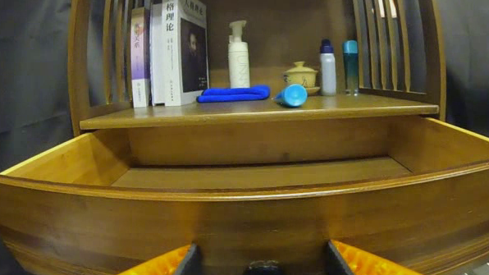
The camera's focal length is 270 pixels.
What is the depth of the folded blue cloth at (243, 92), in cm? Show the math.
Real size: about 14.3 cm
Endpoints: (198, 96), (270, 91)
Size in pixels = sqrt((270 - 198)^2 + (96 - 91)^2) = 72 px
Depth = focal length * real size / size in pixels = 270 * 14.3 / 72 = 53.6 cm
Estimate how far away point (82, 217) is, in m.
0.137
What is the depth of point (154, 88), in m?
0.506
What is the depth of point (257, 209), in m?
0.134
